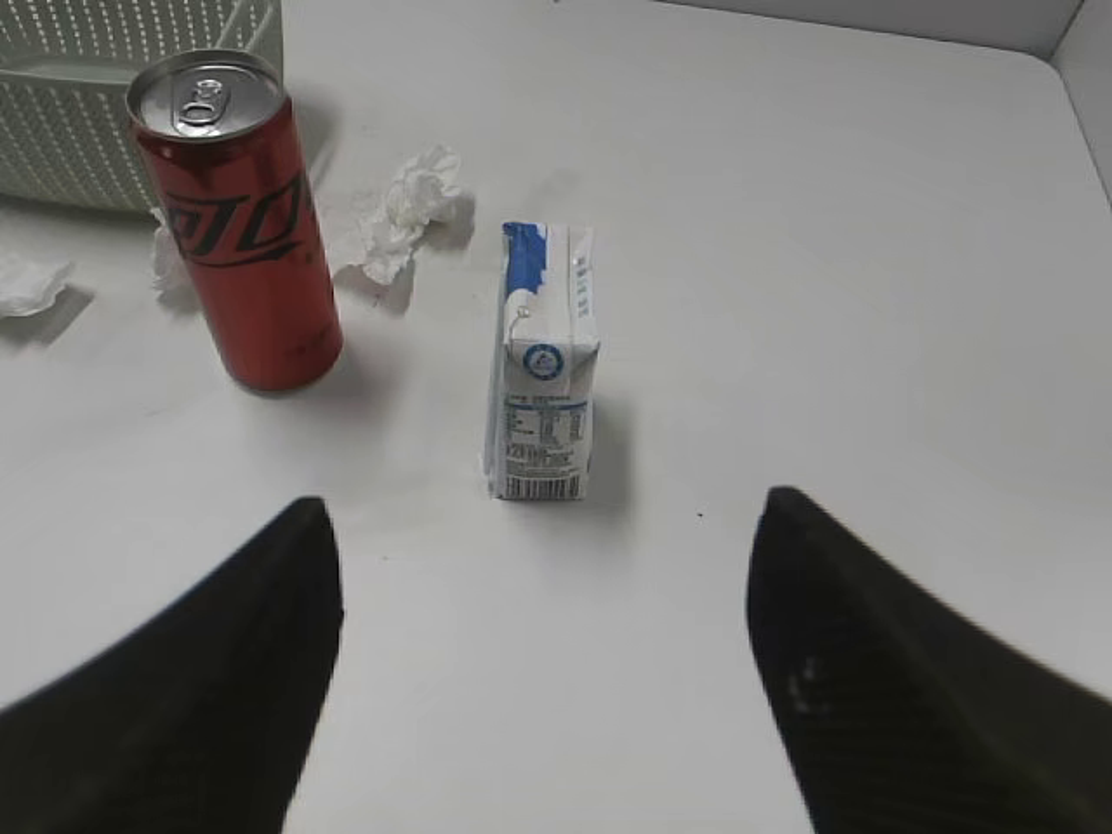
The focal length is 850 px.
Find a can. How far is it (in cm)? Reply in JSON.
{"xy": [214, 131], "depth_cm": 28.4}
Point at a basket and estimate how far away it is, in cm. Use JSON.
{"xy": [72, 52], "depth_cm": 53.2}
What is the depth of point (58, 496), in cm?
34.7
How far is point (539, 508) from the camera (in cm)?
35.6
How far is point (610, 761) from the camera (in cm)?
29.5
